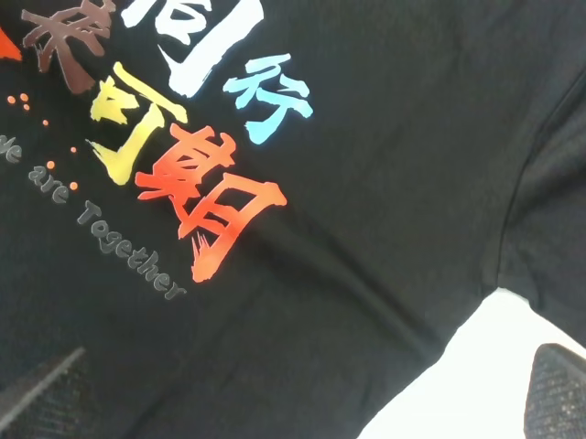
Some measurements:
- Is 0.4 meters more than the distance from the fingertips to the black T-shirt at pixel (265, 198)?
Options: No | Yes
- Yes
